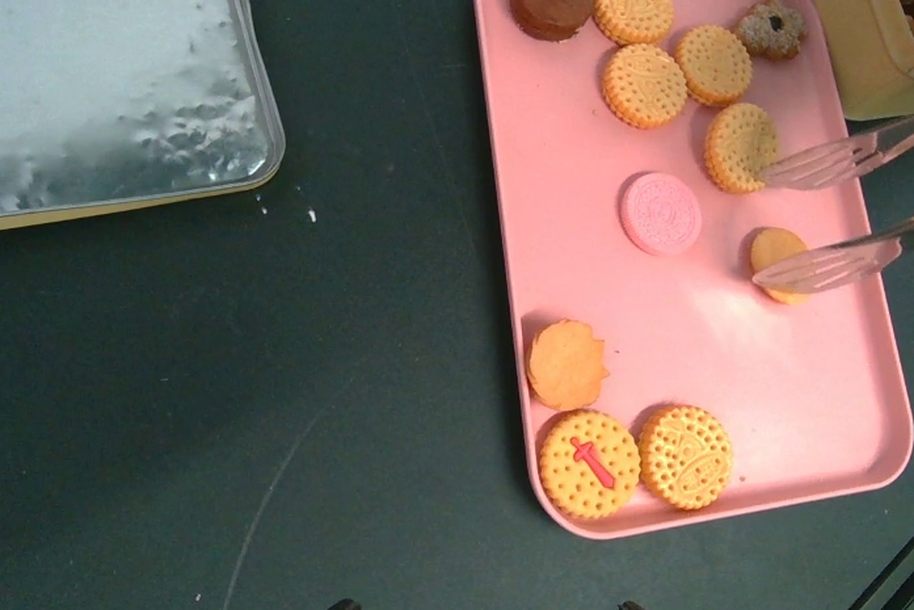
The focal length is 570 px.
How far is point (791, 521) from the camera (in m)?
0.291
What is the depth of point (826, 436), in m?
0.303
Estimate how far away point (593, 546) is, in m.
0.262
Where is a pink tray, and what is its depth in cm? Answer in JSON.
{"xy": [792, 370], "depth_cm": 30.5}
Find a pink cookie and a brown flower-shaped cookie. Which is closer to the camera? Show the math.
Pink cookie: pixel (660, 213), depth ≈ 29.6 cm
Brown flower-shaped cookie: pixel (769, 32), depth ≈ 33.4 cm
Compare the depths: 29.6 < 33.4
Closer: pink cookie
